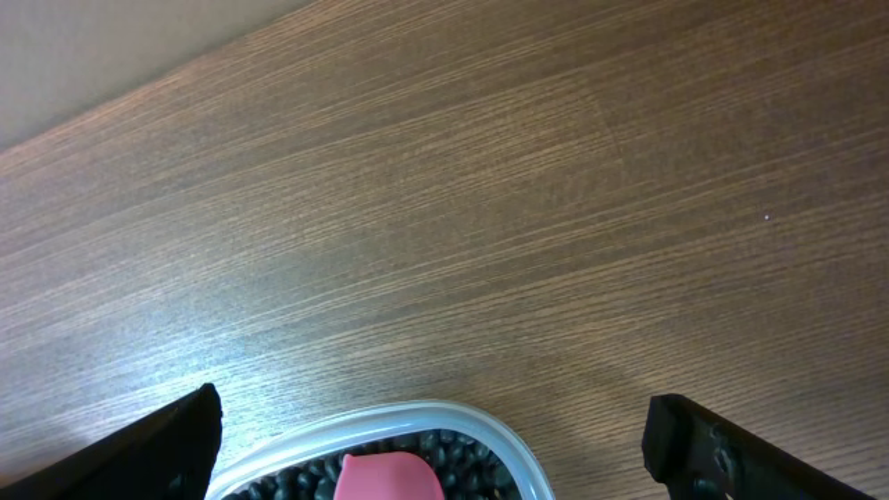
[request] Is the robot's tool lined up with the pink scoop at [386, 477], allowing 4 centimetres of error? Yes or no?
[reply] no
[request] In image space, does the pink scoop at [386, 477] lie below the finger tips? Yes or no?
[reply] yes
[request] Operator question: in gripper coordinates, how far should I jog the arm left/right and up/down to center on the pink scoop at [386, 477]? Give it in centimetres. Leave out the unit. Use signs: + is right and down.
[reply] -2.2, 9.1
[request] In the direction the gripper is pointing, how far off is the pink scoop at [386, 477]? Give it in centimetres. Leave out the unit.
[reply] 5.7
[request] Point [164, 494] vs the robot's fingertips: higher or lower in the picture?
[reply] lower
